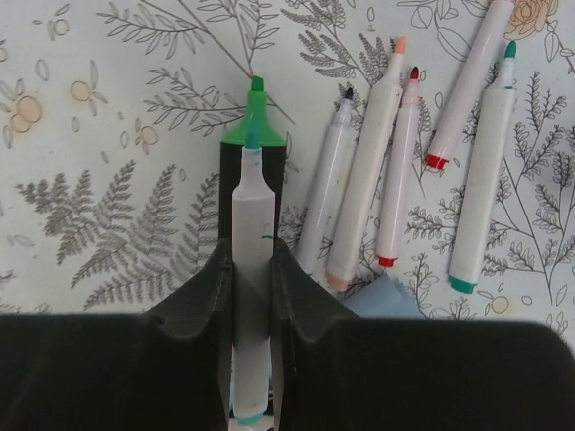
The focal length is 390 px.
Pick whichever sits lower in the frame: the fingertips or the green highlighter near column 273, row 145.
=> The fingertips are lower in the frame.
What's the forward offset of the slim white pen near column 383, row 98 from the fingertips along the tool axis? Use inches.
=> 2.2 inches in the pointing direction.
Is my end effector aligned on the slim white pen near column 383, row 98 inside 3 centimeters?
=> no
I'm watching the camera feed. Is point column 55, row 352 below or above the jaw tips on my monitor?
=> In the 2D image, point column 55, row 352 is below the jaw tips.
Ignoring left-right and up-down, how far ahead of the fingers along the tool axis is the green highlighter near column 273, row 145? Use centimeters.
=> I'd say 3.6 centimeters.
